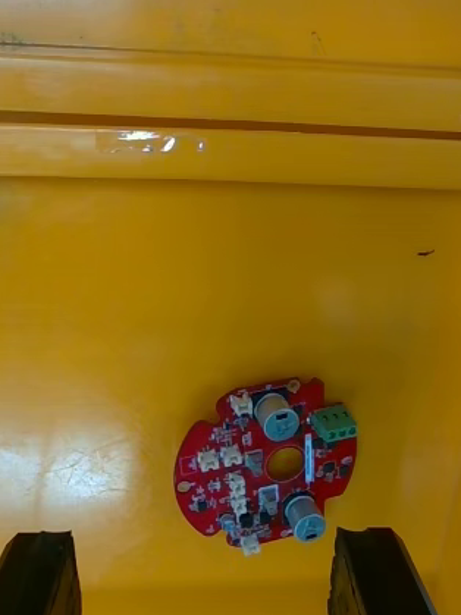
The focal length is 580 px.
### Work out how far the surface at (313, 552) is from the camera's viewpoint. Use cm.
Roughly 31.4 centimeters.

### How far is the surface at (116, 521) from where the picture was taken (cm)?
Estimated at 29.1 centimeters.

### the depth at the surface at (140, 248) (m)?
Looks like 0.239 meters.

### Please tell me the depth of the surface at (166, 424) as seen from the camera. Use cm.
The surface at (166, 424) sits about 27.3 centimeters away.

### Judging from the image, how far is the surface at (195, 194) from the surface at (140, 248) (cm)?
Roughly 3.2 centimeters in a straight line.

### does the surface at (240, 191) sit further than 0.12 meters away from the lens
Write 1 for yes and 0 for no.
1

